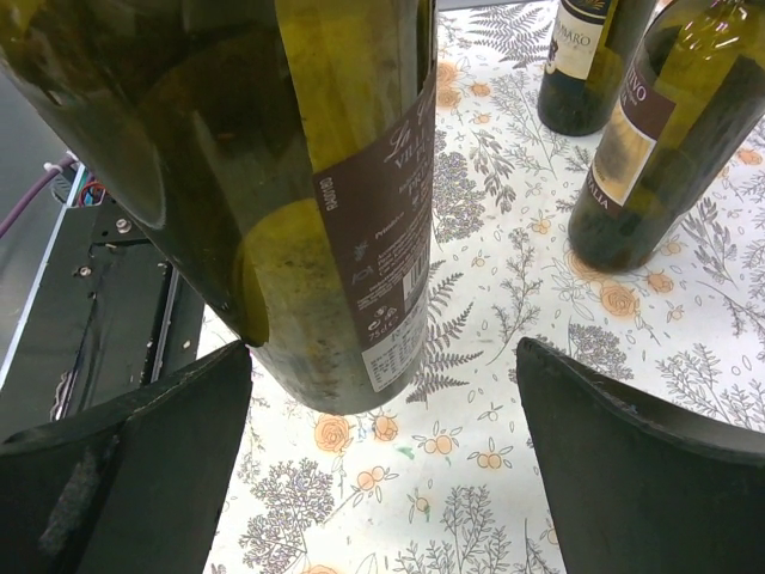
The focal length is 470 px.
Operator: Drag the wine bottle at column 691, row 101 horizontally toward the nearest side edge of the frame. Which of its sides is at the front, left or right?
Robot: Right.
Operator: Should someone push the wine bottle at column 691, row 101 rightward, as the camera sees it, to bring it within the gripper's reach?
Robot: No.
